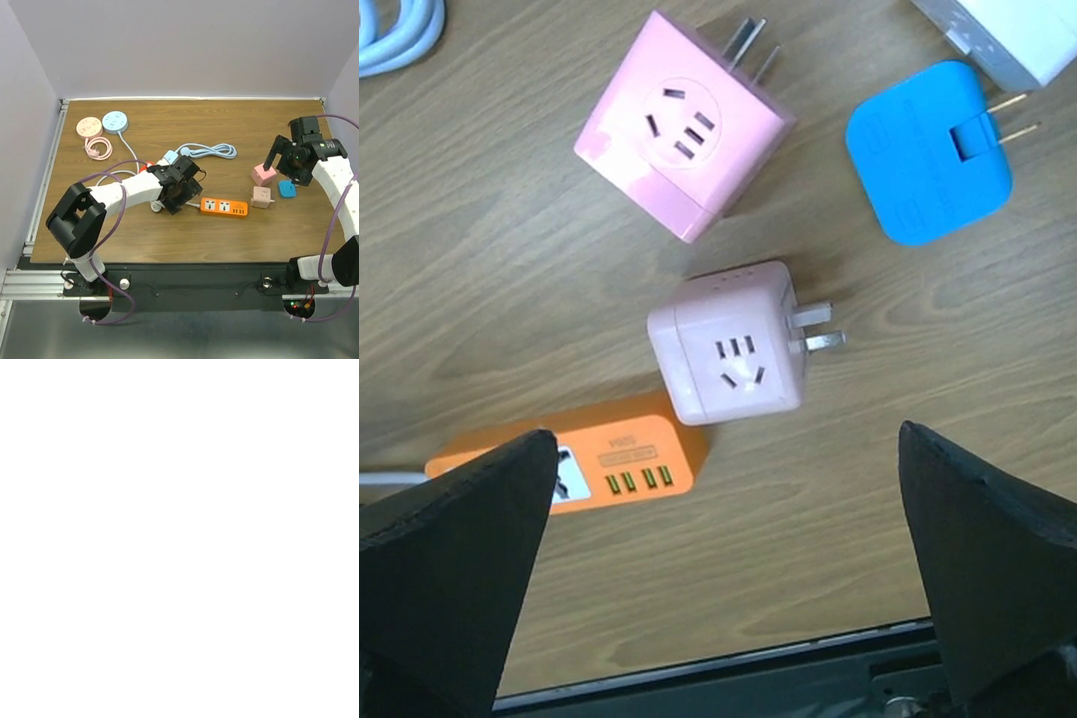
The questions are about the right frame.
How much is the distance from the pale pink cube at (732, 361) to the white block at (1020, 30)? Roughly is fine. Reply in plain English.
Answer: I get 152 millimetres.
What's farther from the viewpoint: the pale pink cube at (732, 361) or the white block at (1020, 30)? Reply in plain English.
Answer: It would be the pale pink cube.
Depth-wise, which is further back, the spot at (611, 384) or the blue plug at (926, 150)? Reply in plain English.
Answer: I think the spot at (611, 384).
From this vantage point, how far off is the spot at (1028, 673)? Roughly is fine. Reply in plain English.
Answer: The depth is 79 millimetres.
From the camera, how far is the spot at (776, 512)? Roughly is fine. Reply in plain English.
Answer: 344 millimetres from the camera.
